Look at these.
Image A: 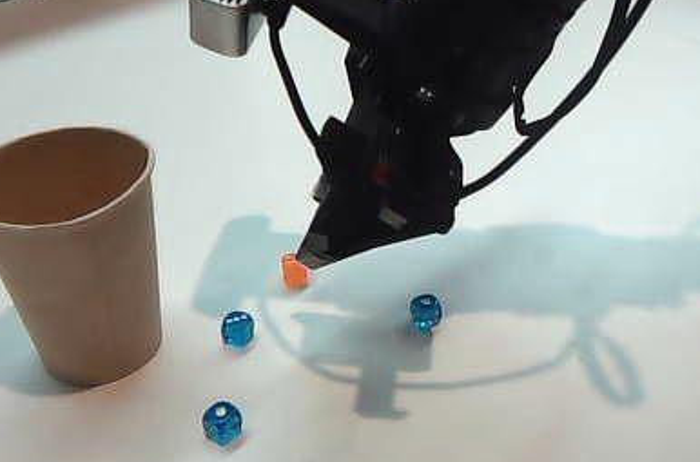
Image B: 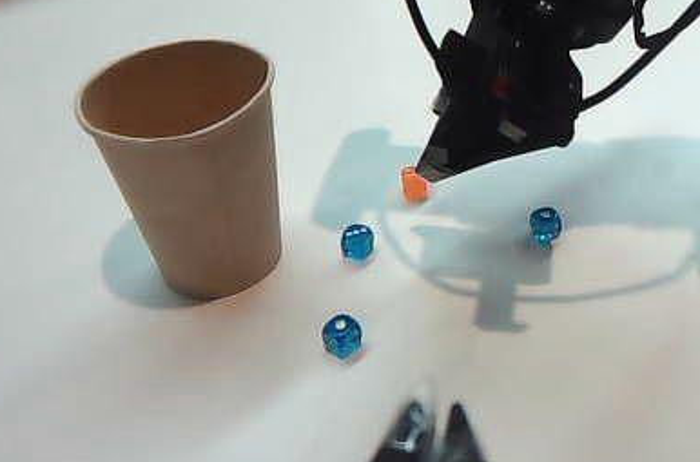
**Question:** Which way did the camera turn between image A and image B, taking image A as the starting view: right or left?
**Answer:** Left.

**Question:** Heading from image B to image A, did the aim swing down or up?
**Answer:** Up.

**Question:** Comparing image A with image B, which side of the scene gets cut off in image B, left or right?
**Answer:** Right.

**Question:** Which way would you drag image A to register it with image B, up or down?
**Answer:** Up.

